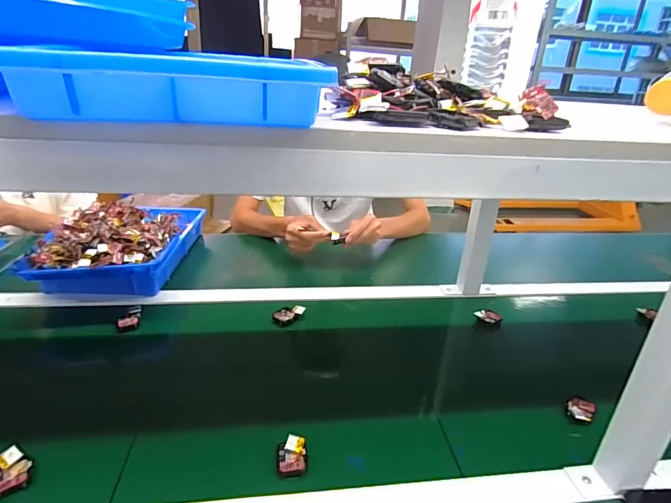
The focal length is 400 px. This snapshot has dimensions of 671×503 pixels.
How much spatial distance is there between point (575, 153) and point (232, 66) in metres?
0.311

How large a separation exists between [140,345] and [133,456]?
0.879 feet

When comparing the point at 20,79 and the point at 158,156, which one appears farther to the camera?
the point at 158,156

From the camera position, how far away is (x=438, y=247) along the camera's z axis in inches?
42.14

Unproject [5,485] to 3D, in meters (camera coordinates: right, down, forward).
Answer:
(-0.361, 0.255, 0.464)

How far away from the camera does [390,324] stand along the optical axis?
0.954 metres

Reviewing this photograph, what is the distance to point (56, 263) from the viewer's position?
27.59 inches

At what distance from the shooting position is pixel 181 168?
332 millimetres

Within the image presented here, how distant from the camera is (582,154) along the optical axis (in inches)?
14.38

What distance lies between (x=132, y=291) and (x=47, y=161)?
0.535m

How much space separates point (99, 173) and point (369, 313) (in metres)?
0.719

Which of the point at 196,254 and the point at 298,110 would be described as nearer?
the point at 298,110

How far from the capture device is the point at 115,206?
2.772 ft

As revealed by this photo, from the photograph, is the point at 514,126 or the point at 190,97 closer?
the point at 190,97

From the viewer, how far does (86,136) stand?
0.297m

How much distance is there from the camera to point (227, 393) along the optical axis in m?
0.807

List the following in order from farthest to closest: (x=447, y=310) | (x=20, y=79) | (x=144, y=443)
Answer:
(x=447, y=310), (x=144, y=443), (x=20, y=79)

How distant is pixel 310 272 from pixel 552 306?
0.532 m

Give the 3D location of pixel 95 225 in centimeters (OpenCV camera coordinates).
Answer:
(-48.1, -5.4, 81.2)

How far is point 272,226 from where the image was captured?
3.271 feet

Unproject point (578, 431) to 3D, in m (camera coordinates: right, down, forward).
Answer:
(0.342, 0.252, 0.580)

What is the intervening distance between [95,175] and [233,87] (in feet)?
0.459

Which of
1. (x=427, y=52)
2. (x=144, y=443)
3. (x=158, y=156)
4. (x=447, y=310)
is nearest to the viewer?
(x=158, y=156)
